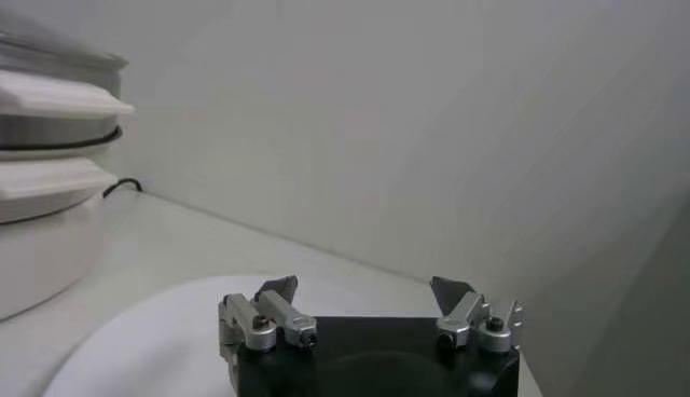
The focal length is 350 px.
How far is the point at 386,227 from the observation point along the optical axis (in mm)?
568

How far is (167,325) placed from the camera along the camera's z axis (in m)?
0.314

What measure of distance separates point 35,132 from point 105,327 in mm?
157

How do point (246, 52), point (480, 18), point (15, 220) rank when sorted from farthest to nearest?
1. point (246, 52)
2. point (480, 18)
3. point (15, 220)

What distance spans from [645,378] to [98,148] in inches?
32.04

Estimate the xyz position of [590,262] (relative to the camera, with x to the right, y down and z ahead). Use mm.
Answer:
(367, 95, 533)

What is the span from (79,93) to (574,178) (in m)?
0.579

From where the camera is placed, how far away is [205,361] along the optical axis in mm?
300

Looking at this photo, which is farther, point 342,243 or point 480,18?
point 342,243

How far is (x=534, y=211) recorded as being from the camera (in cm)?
52.7

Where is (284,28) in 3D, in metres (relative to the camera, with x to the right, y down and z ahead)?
(-0.097, -0.256, 0.526)

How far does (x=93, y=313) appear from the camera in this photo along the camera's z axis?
0.324 meters

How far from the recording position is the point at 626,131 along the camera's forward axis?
48.1 cm

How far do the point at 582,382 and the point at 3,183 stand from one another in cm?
77.4

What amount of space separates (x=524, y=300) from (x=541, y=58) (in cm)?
36.6

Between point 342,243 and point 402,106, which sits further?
point 342,243

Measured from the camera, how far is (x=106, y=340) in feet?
0.899

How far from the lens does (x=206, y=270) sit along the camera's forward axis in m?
0.442

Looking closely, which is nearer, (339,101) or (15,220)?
(15,220)

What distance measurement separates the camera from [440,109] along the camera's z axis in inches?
20.22

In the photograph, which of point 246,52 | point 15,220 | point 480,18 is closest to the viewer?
point 15,220

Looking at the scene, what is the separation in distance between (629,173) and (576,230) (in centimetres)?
10.5

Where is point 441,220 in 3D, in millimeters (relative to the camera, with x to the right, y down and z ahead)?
(145, 32, 552)
